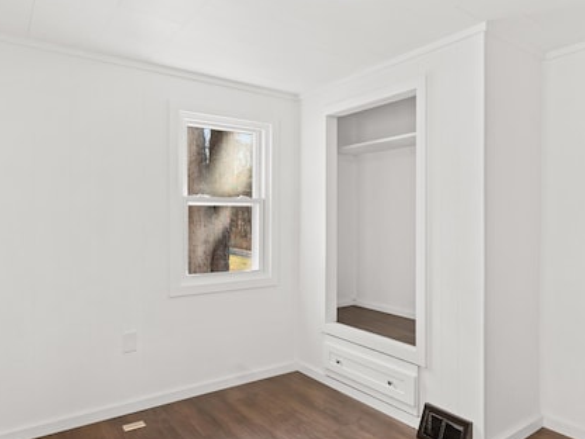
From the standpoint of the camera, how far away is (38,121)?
278 centimetres

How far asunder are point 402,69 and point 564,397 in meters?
2.28

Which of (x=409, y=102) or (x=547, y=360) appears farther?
(x=409, y=102)

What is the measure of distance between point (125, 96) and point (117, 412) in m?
2.10

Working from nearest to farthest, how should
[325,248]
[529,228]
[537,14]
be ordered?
[537,14], [529,228], [325,248]

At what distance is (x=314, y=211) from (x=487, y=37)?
72.4 inches

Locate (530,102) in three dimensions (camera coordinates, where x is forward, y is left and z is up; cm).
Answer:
(270, -147, 72)

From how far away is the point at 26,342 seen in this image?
2760 mm

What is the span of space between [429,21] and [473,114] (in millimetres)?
552

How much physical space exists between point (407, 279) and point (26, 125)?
11.1 ft

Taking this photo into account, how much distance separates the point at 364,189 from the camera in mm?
4877

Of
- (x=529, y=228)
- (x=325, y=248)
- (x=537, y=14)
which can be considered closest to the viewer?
(x=537, y=14)

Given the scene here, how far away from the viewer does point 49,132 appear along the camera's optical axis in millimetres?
2820

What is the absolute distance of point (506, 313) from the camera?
100 inches

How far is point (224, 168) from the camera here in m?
3.65

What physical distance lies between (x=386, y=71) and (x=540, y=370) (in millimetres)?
2200

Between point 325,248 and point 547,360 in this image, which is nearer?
point 547,360

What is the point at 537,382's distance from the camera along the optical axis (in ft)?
9.11

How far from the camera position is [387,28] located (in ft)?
8.11

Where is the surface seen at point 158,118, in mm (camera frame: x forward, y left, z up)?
(3205, 933, 705)

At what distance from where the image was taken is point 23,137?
8.98 feet

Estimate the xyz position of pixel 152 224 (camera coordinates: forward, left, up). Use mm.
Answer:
(3193, 967, -34)

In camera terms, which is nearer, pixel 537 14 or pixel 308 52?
pixel 537 14
